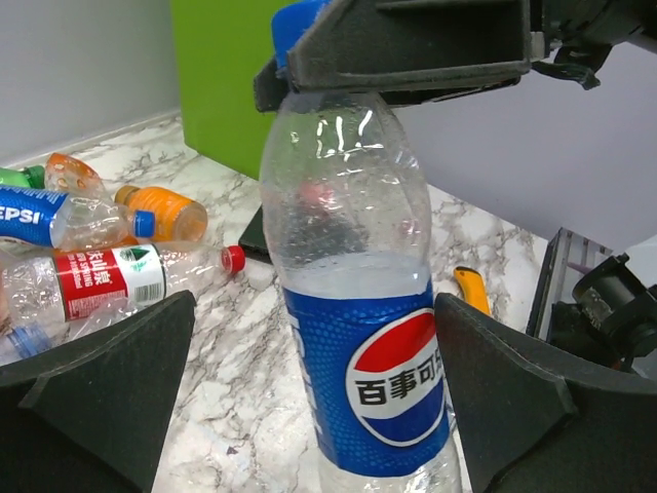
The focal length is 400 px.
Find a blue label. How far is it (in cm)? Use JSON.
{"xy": [28, 210], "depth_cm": 39.9}
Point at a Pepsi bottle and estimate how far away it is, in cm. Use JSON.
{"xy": [347, 207], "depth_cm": 13.0}
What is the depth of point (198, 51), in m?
0.576
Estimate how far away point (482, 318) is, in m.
0.113
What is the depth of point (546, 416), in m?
0.071
